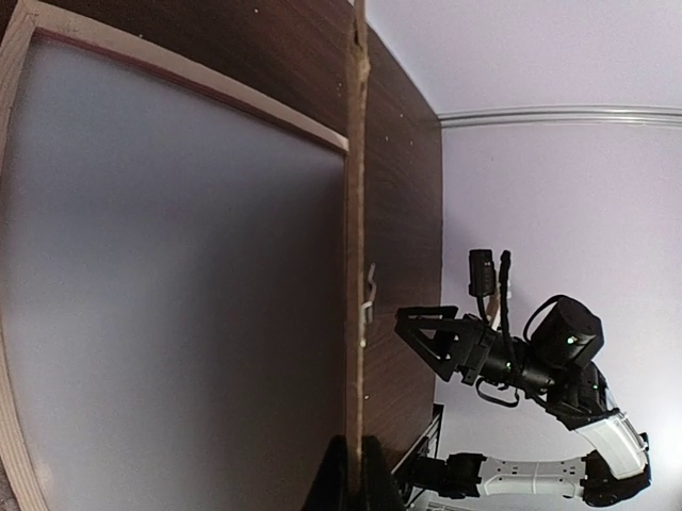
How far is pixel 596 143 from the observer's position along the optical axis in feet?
2.18

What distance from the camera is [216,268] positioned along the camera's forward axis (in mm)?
231

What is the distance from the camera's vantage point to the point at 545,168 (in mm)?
724

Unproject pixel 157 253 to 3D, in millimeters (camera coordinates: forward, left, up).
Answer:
(188, 112, 7)

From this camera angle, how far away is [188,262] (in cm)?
20.9

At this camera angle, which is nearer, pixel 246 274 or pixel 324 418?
pixel 246 274

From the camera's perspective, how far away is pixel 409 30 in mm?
484

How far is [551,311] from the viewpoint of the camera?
1.118 feet

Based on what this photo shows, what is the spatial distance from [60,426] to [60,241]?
0.09 metres

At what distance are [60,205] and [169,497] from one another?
0.622ft

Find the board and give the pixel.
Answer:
[357, 213]

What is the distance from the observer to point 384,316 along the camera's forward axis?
49.2 cm

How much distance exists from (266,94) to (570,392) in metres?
0.43

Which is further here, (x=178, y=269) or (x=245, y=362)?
(x=245, y=362)

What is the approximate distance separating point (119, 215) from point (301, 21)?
0.27 metres

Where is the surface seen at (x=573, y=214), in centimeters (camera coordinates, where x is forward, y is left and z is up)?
(69.3, -50.2, 11.7)

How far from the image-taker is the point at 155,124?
0.584 ft

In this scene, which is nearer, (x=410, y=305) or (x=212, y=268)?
(x=212, y=268)
